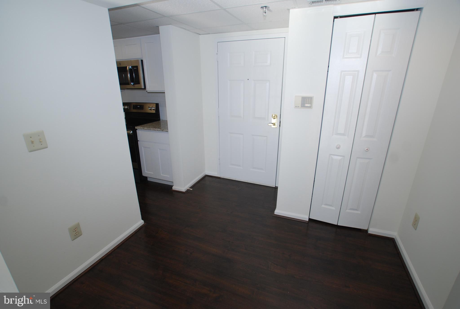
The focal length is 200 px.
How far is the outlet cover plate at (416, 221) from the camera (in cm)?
176.4
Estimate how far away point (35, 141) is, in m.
1.331
